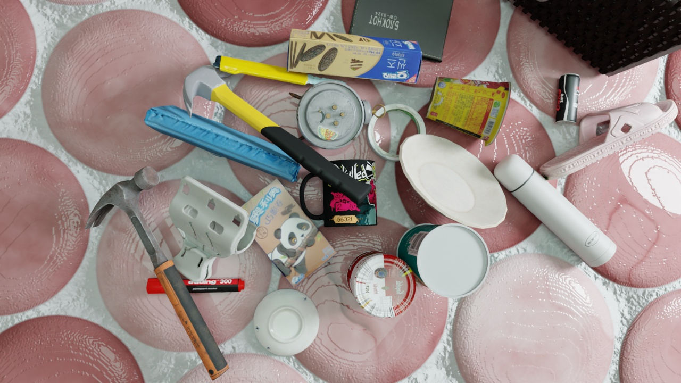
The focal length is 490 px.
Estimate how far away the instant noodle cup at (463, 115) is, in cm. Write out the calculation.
Edges: (431, 91), (504, 115)
Actual size ≈ 12.1 cm
Size in the image = sqrt((504 - 431)^2 + (115 - 91)^2) = 77 px
Depth = focal length * actual size / size in the image = 490 * 12.1 / 77 = 77.0 cm
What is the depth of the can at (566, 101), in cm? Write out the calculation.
Edges: (569, 73), (565, 122)
Actual size ≈ 8.2 cm
Size in the image = sqrt((569 - 565)^2 + (122 - 73)^2) = 49 px
Depth = focal length * actual size / size in the image = 490 * 8.2 / 49 = 82.0 cm
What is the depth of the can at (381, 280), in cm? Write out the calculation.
Edges: (347, 282), (416, 282)
Actual size ≈ 10.2 cm
Size in the image = 416 - 347 = 69 px
Depth = focal length * actual size / size in the image = 490 * 10.2 / 69 = 72.4 cm
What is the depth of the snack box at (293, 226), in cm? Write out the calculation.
Edges: (255, 195), (315, 270)
Actual size ≈ 15.1 cm
Size in the image = sqrt((315 - 255)^2 + (270 - 195)^2) = 96 px
Depth = focal length * actual size / size in the image = 490 * 15.1 / 96 = 77.1 cm
